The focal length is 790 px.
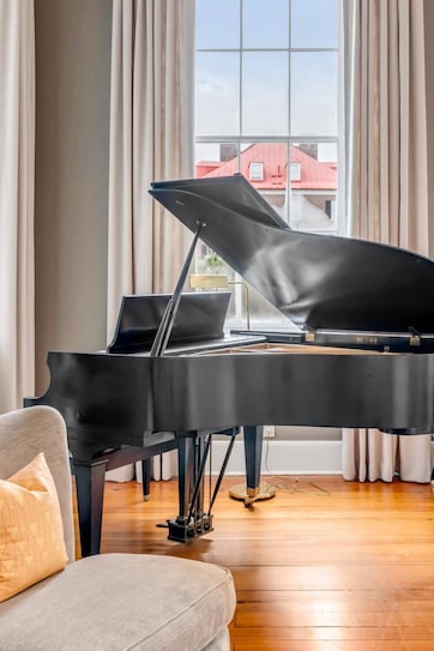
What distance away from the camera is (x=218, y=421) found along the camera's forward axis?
2739mm

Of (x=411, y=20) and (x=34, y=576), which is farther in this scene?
(x=411, y=20)

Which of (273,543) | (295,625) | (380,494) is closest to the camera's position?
(295,625)

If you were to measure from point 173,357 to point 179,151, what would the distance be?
1.93 metres

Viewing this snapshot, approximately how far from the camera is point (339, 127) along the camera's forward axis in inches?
170

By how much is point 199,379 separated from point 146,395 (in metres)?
0.18

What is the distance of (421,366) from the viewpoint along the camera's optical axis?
275 cm

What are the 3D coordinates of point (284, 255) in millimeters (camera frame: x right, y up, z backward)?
(267, 275, -3089)

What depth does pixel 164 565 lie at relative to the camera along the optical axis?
83.2 inches

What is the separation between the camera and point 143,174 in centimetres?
430

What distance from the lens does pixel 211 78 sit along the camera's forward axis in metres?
4.49

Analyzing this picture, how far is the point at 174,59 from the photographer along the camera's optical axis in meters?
4.25

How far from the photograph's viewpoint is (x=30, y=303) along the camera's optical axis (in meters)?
4.19

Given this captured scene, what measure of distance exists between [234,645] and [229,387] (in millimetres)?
804

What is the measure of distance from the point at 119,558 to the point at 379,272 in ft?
4.78

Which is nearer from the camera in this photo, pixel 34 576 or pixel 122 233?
pixel 34 576

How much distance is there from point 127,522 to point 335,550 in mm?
978

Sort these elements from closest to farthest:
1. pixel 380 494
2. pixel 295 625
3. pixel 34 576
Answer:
1. pixel 34 576
2. pixel 295 625
3. pixel 380 494

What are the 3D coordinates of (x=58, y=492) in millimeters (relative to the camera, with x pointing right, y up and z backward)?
(-427, -445, -2211)

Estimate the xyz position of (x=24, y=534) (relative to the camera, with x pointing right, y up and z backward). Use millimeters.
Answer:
(-458, -493, -1969)

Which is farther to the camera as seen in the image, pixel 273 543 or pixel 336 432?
pixel 336 432

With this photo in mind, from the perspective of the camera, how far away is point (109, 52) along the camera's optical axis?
4397mm

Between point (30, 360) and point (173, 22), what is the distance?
1990 mm
